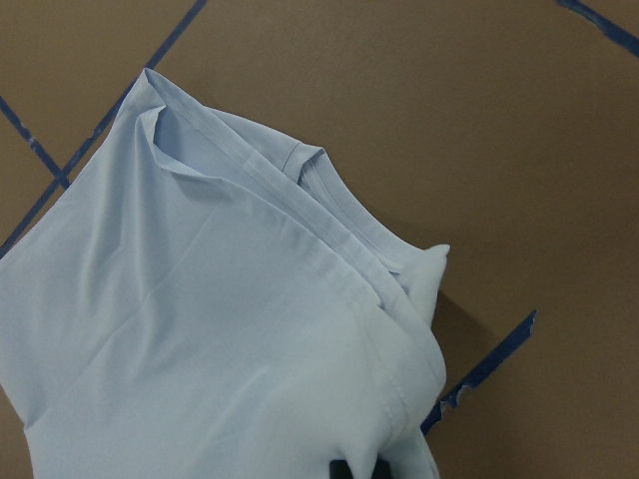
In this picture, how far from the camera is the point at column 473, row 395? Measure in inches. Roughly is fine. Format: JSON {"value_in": 13}
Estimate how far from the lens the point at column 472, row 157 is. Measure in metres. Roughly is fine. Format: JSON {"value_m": 0.34}
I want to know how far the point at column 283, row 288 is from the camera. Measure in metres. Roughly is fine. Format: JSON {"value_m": 0.35}
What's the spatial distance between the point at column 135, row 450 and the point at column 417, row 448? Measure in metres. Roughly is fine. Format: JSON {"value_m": 0.26}
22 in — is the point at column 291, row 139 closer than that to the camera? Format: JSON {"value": true}
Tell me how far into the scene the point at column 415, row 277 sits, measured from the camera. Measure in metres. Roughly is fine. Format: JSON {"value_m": 0.31}
